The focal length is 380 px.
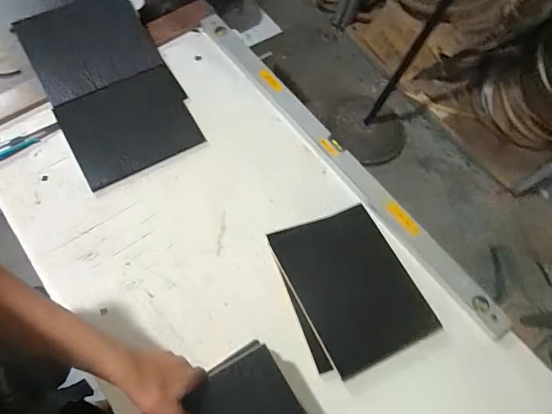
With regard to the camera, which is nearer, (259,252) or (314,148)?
(259,252)

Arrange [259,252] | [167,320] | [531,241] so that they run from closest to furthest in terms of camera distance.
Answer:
1. [167,320]
2. [259,252]
3. [531,241]

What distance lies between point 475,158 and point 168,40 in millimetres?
1620

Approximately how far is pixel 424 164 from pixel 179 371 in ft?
5.928

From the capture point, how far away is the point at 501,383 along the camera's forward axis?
74.7 centimetres

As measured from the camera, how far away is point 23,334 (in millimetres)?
394

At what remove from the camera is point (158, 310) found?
705 millimetres

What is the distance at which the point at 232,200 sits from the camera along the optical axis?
0.819 meters

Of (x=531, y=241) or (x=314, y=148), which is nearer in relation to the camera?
(x=314, y=148)

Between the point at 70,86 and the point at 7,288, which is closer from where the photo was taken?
the point at 7,288

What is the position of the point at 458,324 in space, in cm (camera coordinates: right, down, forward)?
(34.3, 22.8, 79.4)

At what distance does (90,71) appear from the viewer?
0.848m

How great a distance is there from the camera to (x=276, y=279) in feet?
2.506

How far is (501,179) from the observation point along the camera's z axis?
6.419 ft

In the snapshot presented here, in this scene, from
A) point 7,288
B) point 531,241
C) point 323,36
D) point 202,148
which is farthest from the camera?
point 323,36

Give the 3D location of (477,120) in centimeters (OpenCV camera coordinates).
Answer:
(95.7, -41.9, 204.6)

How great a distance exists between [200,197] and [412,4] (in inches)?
67.41

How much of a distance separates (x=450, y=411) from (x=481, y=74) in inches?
68.14

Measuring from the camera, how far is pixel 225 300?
28.91 inches

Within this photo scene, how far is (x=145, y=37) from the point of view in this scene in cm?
89.5

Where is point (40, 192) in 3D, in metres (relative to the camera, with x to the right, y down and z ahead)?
(-0.509, -0.033, 0.749)

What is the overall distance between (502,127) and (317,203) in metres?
1.569

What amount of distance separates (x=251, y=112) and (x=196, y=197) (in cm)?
26.1
